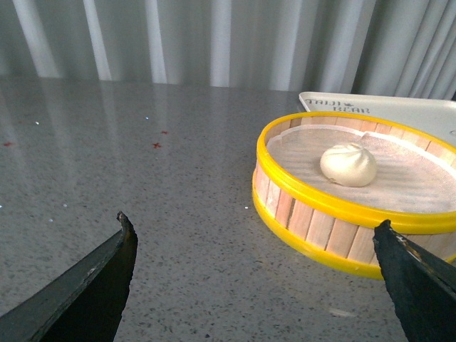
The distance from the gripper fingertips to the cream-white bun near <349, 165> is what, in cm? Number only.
22.8
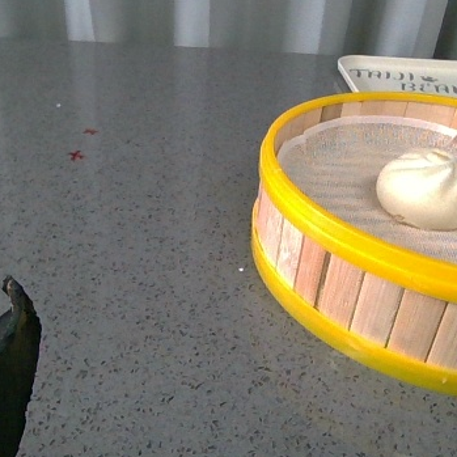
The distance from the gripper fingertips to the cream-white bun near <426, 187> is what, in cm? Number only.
22.8
